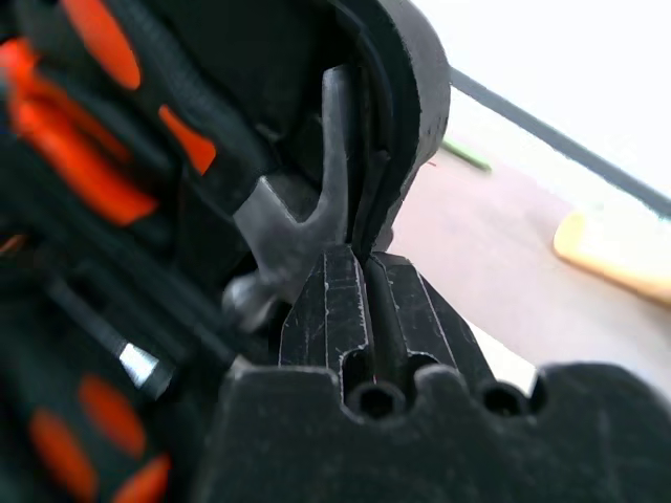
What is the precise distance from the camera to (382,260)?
3.97 inches

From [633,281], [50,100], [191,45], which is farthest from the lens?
[633,281]

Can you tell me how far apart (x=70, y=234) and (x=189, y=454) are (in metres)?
0.102

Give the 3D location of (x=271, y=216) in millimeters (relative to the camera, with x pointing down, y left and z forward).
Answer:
(-10, 20, 135)

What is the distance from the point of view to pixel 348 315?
7.4 cm

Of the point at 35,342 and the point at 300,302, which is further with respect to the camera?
the point at 35,342

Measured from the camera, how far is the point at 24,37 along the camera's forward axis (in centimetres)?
16.3

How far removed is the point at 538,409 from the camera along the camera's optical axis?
60mm

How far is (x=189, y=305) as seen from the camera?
6.55 inches

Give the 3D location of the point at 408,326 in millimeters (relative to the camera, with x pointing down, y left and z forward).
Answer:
(14, -14, 74)

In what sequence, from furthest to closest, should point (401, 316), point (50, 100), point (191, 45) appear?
point (50, 100) → point (191, 45) → point (401, 316)

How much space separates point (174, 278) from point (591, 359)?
258mm

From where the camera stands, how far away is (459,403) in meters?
0.059

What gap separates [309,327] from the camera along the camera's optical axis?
2.91 inches

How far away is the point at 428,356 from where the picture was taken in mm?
69

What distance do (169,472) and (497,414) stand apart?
0.434 ft

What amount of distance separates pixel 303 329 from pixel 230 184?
8.2 cm

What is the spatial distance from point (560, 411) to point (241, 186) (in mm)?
111

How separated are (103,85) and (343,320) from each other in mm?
143

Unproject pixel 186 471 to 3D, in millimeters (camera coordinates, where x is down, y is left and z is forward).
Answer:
(83, 54, 152)

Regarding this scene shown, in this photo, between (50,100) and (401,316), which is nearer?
(401,316)

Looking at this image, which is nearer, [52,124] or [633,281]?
[52,124]

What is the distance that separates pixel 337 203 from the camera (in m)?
0.115
